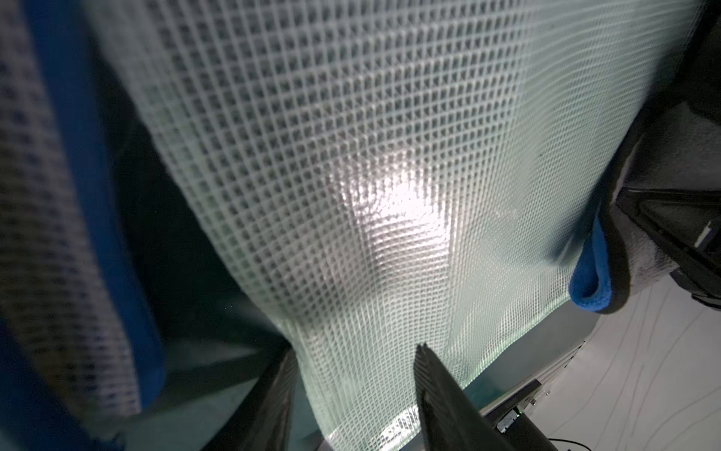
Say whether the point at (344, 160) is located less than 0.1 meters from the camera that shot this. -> yes
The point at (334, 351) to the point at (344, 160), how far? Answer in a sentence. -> The point at (334, 351) and the point at (344, 160) sit about 0.072 meters from each other.
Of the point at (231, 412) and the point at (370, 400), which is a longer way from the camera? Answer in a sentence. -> Given the point at (231, 412) and the point at (370, 400), the farther one from the lens is the point at (370, 400).
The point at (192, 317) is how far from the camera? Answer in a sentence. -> The depth of the point at (192, 317) is 0.066 meters.
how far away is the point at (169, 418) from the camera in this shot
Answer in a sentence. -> Relative to the camera, the point at (169, 418) sits at a depth of 0.077 meters.
